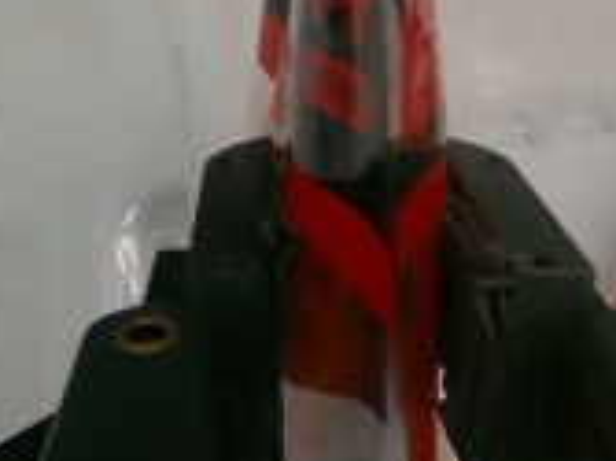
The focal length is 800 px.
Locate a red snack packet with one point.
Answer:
(341,71)

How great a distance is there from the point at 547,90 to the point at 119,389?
0.19 metres

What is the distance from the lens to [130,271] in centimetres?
20.9

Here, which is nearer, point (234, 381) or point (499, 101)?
point (234, 381)

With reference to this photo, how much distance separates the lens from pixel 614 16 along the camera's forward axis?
20.1cm

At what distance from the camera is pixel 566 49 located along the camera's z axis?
0.686ft

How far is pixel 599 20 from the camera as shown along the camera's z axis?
20.1 centimetres

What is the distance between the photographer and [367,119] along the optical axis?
7.6 cm

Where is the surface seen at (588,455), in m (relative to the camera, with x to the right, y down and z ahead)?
(0.024, 0.019, 0.072)

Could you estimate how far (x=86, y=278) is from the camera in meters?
0.21

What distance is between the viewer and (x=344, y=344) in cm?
8.3

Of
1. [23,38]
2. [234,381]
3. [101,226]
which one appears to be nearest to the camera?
[234,381]

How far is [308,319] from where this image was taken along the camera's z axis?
8.4 centimetres

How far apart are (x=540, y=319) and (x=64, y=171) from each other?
0.14 meters

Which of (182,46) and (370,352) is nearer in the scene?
(370,352)

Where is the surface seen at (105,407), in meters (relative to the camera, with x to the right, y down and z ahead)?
(-0.016, 0.013, 0.062)

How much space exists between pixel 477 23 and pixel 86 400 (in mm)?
154
